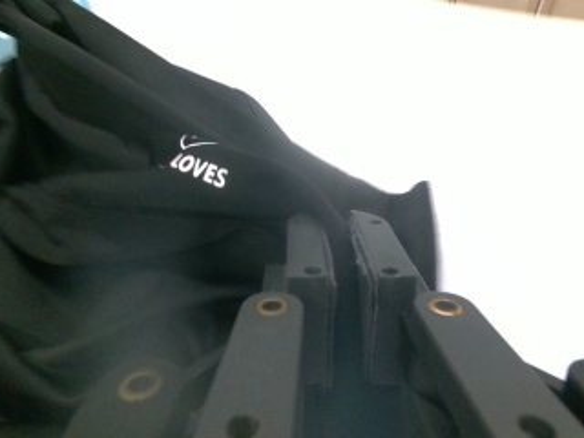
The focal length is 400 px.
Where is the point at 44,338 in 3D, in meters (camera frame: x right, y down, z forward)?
(-0.090, 0.044, 0.145)

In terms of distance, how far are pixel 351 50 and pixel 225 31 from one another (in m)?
0.12

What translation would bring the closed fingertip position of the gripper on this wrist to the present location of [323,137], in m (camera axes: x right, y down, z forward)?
(0.009, -0.055, 0.127)

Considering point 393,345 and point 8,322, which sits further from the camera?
point 8,322

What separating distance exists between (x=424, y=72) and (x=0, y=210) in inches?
10.42

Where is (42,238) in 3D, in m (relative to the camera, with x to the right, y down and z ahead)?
(-0.106, 0.008, 0.169)

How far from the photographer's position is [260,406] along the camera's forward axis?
4.9 cm

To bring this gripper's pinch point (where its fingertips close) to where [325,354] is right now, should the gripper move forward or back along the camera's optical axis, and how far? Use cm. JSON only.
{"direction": "back", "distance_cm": 3.3}

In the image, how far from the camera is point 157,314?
0.15 m

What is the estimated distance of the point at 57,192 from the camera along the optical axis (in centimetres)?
17.6

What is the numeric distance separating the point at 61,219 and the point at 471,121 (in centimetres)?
22.6

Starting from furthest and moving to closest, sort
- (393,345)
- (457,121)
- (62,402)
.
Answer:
1. (457,121)
2. (62,402)
3. (393,345)

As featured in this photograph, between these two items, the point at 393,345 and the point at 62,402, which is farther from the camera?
the point at 62,402

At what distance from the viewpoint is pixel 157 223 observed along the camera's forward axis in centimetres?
16.7

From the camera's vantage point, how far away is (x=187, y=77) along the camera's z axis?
19.1 cm

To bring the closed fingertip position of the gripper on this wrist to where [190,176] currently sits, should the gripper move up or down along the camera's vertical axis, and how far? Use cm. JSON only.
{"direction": "up", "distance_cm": 2.4}

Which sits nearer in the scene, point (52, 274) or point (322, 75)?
point (52, 274)

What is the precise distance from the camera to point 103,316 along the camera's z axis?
152mm

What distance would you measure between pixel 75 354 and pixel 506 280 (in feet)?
0.55

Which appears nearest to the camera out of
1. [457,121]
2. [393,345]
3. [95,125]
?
[393,345]

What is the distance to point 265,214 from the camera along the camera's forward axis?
0.15 meters

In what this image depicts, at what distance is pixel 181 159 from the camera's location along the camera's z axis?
0.552ft

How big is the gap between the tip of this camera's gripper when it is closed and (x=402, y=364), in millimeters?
43

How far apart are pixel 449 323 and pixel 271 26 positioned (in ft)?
1.15

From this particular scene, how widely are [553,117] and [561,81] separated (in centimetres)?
4.4

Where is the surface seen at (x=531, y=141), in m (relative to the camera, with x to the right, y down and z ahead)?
(0.135, -0.044, 0.219)

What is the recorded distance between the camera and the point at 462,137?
22.7cm
